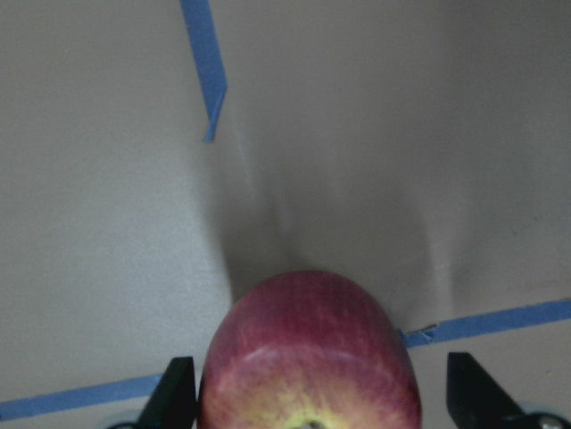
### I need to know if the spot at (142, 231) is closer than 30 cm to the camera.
Yes

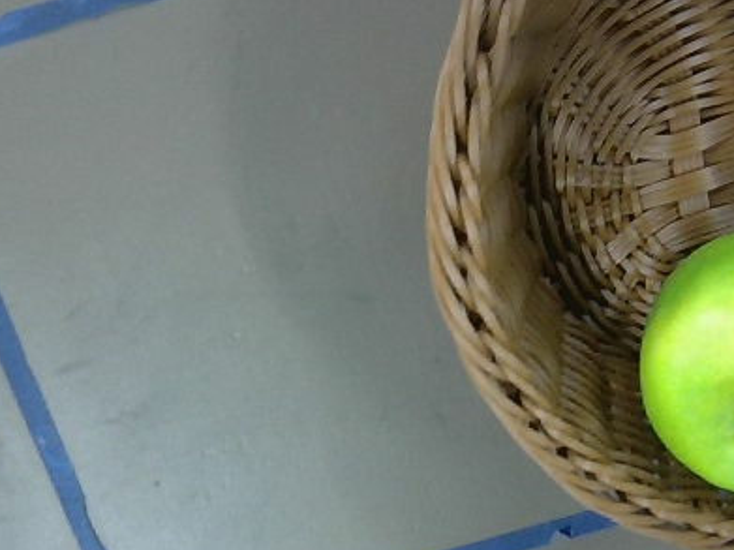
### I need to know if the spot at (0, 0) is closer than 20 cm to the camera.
No

